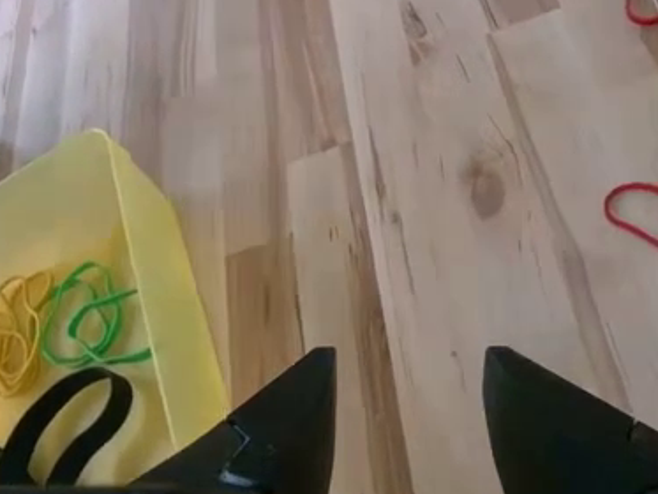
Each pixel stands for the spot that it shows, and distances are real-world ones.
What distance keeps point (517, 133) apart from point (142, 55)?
29.6 centimetres

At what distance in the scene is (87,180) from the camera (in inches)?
13.72

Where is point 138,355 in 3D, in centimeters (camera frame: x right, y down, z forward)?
(-10.7, 6.2, 32.8)

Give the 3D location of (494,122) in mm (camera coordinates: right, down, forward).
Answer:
(90, -67, 307)

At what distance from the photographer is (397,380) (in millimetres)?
271

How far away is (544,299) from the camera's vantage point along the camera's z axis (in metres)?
0.259

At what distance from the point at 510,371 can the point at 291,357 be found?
8.53 inches

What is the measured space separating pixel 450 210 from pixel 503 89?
0.078m

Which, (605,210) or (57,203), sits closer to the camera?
(605,210)

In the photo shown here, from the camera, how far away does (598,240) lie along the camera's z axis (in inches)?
10.23

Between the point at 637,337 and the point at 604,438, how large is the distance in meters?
0.198

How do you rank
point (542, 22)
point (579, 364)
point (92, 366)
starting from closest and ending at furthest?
point (579, 364)
point (542, 22)
point (92, 366)

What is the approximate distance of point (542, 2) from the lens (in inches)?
12.88

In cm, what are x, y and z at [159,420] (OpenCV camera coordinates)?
(-9.1, 9.4, 31.1)

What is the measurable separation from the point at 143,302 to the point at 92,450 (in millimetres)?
104

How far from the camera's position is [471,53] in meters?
0.332

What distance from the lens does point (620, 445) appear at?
2.53 inches

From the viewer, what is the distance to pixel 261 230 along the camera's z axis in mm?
339

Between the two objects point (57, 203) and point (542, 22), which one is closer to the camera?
point (542, 22)

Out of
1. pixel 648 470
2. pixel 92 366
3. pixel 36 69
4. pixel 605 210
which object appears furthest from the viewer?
pixel 36 69

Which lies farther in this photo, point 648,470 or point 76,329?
point 76,329

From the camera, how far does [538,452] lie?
7.8cm

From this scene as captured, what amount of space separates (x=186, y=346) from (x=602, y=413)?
23.8 cm
